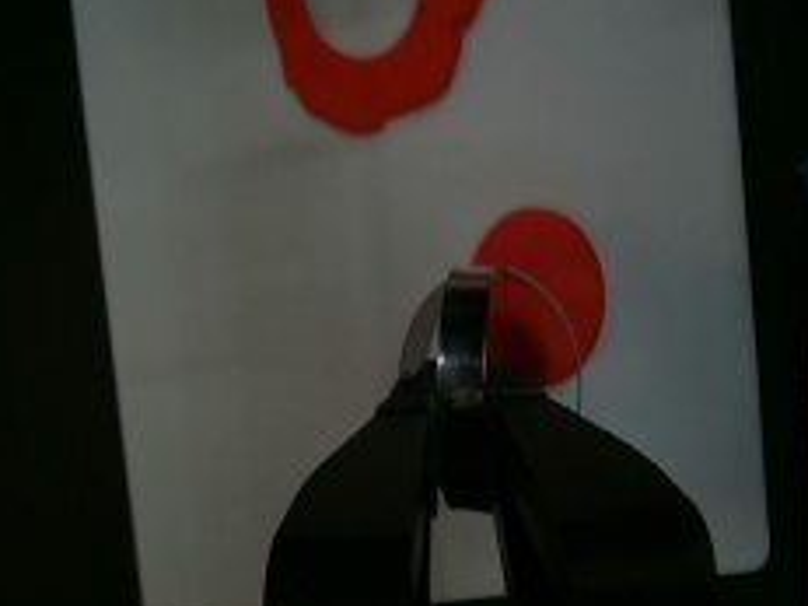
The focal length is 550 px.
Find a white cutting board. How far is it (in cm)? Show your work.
Location: (267, 267)
Edge pixels: (103, 249), (740, 191)
Apparent size = √((740 − 103)² + (249 − 191)²) = 640 px
Real size ≈ 26.8 cm
Depth = focal length × real size / apparent size = 550 × 26.8 / 640 = 23.0 cm
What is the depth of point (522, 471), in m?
0.092
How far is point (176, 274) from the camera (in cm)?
24.0
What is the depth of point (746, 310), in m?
0.210
